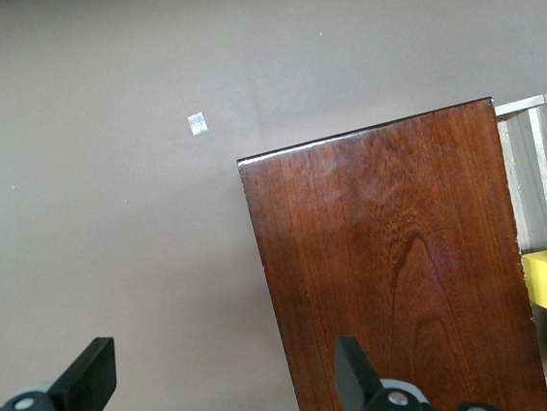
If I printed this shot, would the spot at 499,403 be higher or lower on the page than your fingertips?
Lower.

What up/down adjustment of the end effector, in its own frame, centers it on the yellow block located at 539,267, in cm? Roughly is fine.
3 centimetres down.

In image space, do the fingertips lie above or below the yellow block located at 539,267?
Below.

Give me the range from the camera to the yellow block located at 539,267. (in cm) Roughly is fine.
About 42 centimetres.

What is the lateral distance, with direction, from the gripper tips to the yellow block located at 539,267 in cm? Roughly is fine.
34 centimetres right.

